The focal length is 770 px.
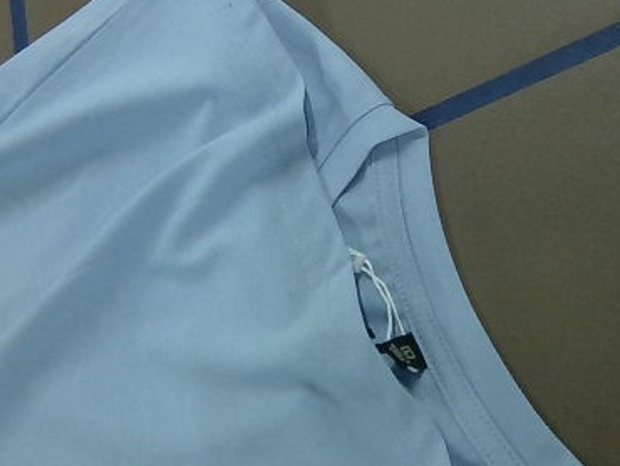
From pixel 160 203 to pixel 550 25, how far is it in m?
0.189

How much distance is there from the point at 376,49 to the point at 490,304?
0.416ft

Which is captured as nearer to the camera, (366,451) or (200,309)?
(366,451)

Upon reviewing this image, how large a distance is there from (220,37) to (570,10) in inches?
6.36

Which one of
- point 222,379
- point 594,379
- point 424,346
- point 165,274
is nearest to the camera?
point 594,379

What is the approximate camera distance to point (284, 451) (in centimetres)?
30.8

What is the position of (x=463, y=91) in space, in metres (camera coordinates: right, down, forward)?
(0.063, -0.058, 0.313)

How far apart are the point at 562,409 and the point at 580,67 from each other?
130 mm

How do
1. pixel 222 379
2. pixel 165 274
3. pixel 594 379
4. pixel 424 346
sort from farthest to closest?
1. pixel 165 274
2. pixel 222 379
3. pixel 424 346
4. pixel 594 379

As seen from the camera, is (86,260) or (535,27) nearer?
(535,27)

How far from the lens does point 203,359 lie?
13.25 inches

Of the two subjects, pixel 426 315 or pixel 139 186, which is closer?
pixel 426 315

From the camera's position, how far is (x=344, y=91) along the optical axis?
33.5 cm

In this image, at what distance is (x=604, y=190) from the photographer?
275mm

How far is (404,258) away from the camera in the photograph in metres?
0.305

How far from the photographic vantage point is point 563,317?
0.889ft

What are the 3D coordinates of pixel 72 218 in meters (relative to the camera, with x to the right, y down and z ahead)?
(-0.115, -0.007, 0.396)

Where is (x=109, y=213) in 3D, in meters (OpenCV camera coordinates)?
(-0.095, -0.010, 0.384)

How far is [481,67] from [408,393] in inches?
5.28

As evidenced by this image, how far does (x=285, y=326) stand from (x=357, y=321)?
1.33 inches

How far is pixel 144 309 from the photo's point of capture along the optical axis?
1.176 ft

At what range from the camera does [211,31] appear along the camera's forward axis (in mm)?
370

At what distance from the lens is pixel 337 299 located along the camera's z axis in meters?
0.311
